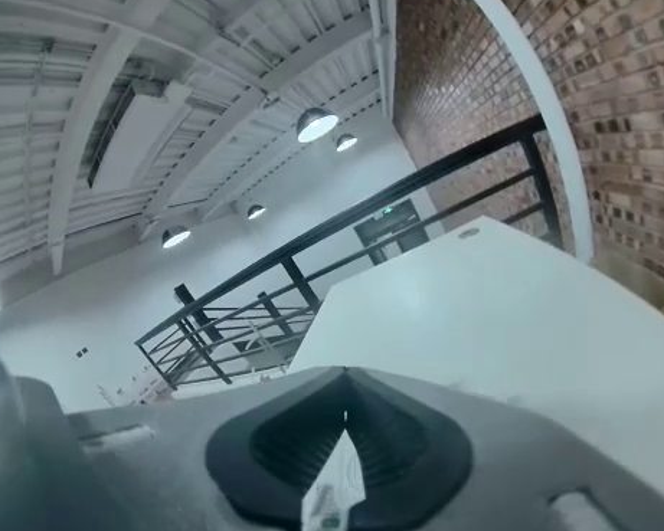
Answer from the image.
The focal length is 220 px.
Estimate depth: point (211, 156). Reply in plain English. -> Close to 9.5 feet.
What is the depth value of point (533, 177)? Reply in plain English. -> 2.5 feet from the camera.
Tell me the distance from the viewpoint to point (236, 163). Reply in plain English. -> It's 14.4 feet away.
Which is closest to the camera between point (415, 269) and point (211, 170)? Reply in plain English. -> Closer: point (415, 269)
